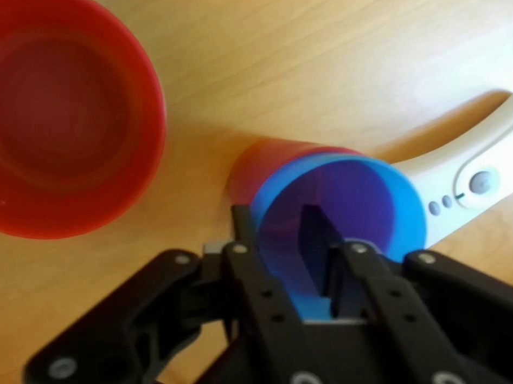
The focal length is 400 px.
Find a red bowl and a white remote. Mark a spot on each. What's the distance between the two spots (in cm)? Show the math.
Red bowl: pixel (32, 109), depth ≈ 22.9 cm
White remote: pixel (463, 176), depth ≈ 23.7 cm
Gap across the image ≈ 25.6 cm
Depth gap = 23.7 − 22.9 = 0.8 cm
Total distance = √(gap across the image² + depth gap²) = √(25.6² + 0.8²) = 25.6 cm
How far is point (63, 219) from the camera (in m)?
0.210
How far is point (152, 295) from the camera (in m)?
0.102
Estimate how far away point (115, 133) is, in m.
0.237
